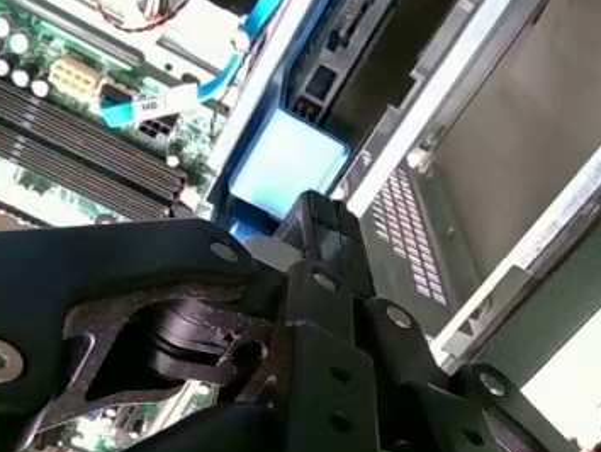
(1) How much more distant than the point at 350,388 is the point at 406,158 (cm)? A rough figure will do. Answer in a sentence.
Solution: The point at 406,158 sits 24 cm further back.
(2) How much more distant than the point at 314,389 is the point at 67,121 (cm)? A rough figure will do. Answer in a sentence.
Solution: The point at 67,121 sits 22 cm further back.
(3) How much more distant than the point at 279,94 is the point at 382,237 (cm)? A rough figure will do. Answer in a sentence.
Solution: The point at 382,237 sits 7 cm further back.
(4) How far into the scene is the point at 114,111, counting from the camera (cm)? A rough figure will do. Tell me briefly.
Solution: Looks like 26 cm.
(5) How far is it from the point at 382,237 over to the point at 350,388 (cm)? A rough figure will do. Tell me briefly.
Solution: 15 cm or so.
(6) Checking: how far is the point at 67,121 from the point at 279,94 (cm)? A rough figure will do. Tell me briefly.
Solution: 17 cm or so.
